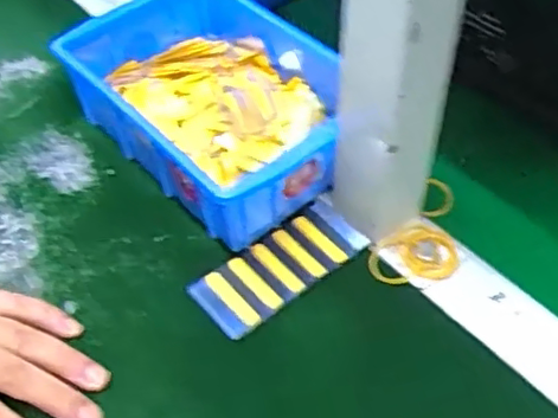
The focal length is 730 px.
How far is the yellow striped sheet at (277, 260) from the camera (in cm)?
43.8
